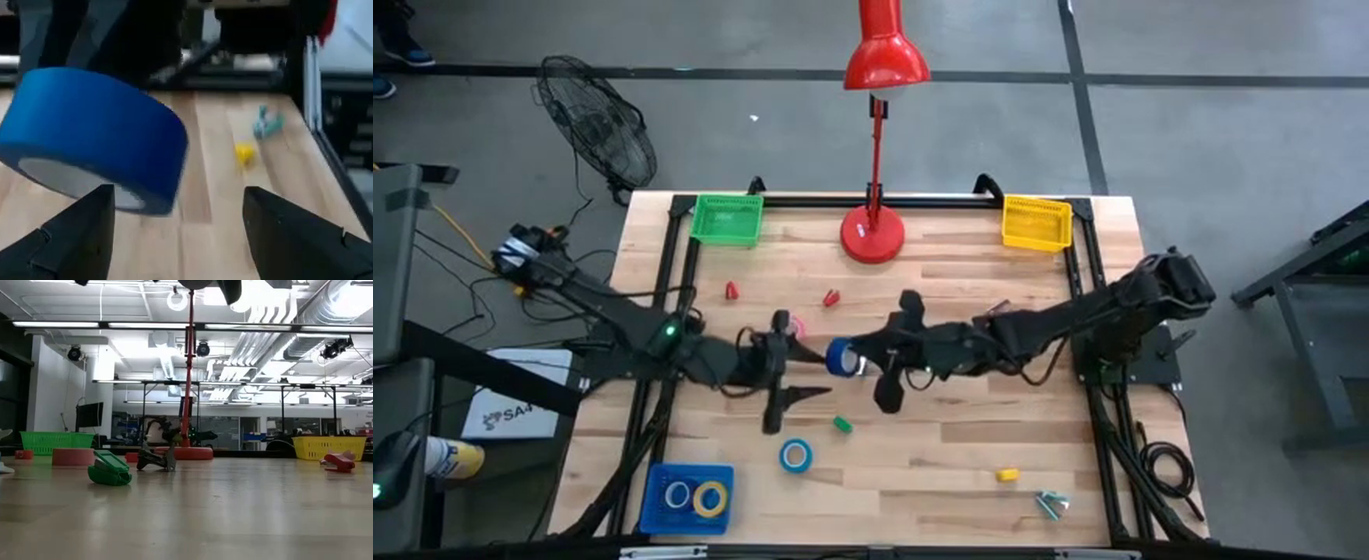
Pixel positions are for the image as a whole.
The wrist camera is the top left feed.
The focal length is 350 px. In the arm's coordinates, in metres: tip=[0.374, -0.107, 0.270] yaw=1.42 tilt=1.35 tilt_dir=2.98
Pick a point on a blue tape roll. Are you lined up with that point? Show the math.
Blue tape roll: at (91, 140)
Where the gripper would land if lowered straight down: (181, 209)
Error right in the image ≈ -0.027 m
Error up in the image ≈ -0.003 m
Image right, in the arm's axes = (cos(yaw), sin(yaw)) = (cos(1.42), sin(1.42)) = (0.150, 0.989)
Image up, in the arm's axes = (-sin(yaw), cos(yaw)) = (-0.989, 0.150)
Move = error right × image right + error up × image up = -0.027 × (0.150, 0.989) + (-0.003) × (-0.989, 0.150) = (-0.001, -0.027) m
Goal = tip + move = (0.374, -0.107) + (-0.001, -0.027) = (0.373, -0.134) m
Length of the move = √((-0.001)² + (-0.027)²) = 0.027 m
Lined up (within 0.02 m)? 0.027 ≥ 0.02, so no
